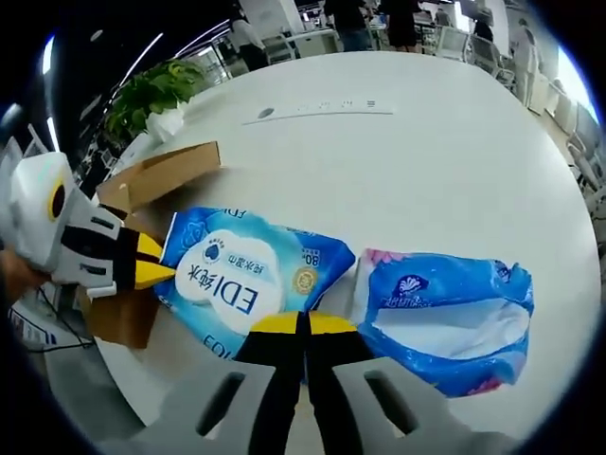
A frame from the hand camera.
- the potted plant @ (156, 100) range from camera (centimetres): 39.5
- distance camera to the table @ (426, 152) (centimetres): 19.8
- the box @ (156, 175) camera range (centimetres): 17.4
